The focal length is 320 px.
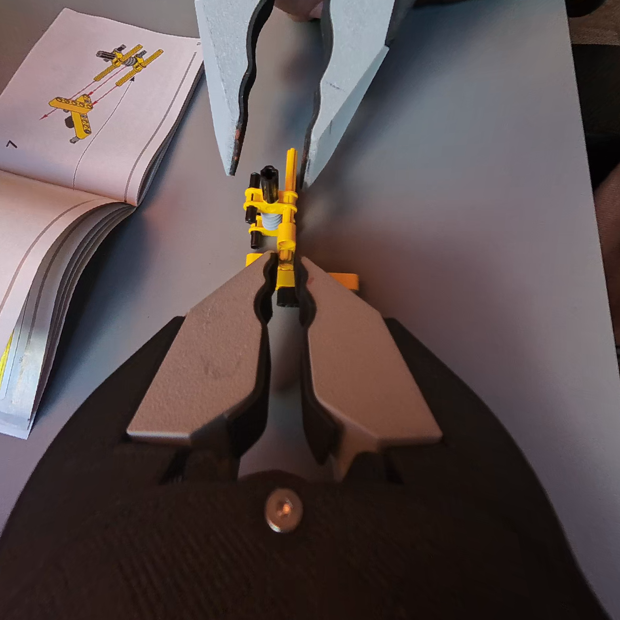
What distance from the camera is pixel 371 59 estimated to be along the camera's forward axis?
0.396 feet

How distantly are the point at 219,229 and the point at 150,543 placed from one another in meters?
0.140

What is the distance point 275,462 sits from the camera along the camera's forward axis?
142mm

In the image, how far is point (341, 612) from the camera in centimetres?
4.4

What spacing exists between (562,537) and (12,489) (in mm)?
183

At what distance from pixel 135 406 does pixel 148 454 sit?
0.041 feet

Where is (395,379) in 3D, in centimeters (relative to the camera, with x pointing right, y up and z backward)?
(2.0, -1.6, -7.9)

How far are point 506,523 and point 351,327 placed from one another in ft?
0.168

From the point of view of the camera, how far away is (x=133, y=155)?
159 mm

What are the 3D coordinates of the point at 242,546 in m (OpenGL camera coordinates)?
(-0.010, -0.034, -0.048)

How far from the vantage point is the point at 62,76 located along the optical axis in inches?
6.69

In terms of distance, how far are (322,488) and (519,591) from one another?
2.8 cm

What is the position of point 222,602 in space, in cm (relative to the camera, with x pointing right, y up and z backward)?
(-1.2, -3.7, -4.3)

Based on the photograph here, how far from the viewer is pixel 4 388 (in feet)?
0.417

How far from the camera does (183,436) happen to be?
64mm

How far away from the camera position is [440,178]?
0.179 m

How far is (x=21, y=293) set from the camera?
107mm
